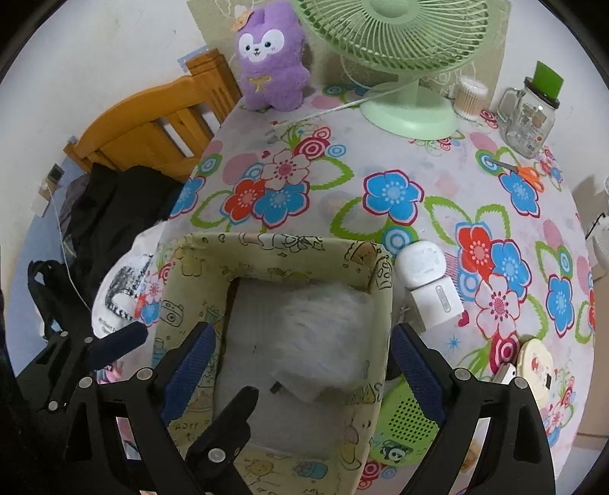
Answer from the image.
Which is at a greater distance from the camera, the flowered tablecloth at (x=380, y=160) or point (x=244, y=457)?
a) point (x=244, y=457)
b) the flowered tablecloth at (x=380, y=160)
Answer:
b
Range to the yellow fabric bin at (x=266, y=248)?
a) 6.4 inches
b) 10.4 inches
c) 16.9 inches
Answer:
a
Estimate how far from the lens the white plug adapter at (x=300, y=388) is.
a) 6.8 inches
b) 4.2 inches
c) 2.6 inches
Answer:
a
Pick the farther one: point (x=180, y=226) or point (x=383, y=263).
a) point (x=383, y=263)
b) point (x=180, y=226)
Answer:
b
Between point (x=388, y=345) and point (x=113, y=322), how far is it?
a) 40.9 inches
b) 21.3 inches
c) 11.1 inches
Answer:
b
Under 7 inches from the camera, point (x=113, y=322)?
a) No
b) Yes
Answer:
a
